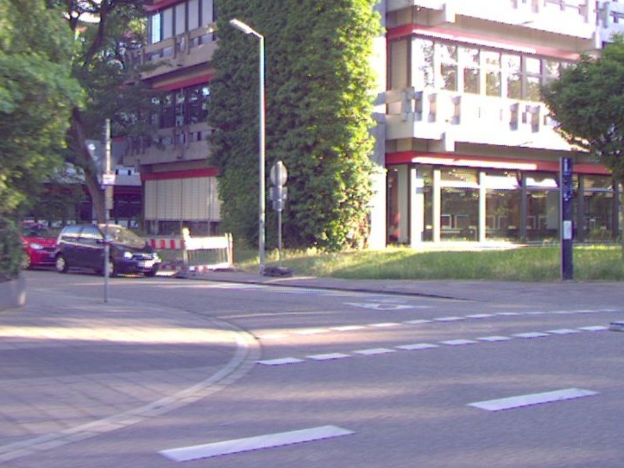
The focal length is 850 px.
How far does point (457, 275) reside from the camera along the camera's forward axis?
22292 millimetres

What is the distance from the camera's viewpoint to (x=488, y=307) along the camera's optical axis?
15374 millimetres

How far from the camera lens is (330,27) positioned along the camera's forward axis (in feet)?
89.8

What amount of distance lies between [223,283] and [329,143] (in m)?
7.86

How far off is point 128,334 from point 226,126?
21383mm

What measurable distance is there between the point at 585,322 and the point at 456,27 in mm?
20112

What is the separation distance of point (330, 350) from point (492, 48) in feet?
82.2

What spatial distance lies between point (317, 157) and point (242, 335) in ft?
53.5

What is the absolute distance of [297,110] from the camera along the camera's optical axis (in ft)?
90.3

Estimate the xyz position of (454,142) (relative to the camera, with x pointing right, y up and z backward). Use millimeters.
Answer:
(4900, 3147, -31418)

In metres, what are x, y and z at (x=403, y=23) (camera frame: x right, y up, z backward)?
(3.03, 6.92, -29.84)

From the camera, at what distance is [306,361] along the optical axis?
9.47m

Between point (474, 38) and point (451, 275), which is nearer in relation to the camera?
point (451, 275)

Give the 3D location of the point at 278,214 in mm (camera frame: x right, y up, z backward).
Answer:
(-1159, 618, -28482)

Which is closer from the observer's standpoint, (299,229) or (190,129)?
(299,229)

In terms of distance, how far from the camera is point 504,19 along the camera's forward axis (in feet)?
105

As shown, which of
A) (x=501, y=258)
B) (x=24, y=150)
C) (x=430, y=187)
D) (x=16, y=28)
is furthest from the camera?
(x=430, y=187)

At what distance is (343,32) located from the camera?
27.4m

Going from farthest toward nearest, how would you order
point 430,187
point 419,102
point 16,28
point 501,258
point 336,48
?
1. point 430,187
2. point 419,102
3. point 336,48
4. point 501,258
5. point 16,28

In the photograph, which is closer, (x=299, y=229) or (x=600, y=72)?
(x=600, y=72)

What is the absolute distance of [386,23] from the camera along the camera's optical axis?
99.5 ft

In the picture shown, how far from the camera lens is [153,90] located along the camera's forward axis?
36090 millimetres

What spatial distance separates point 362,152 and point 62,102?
18.0m
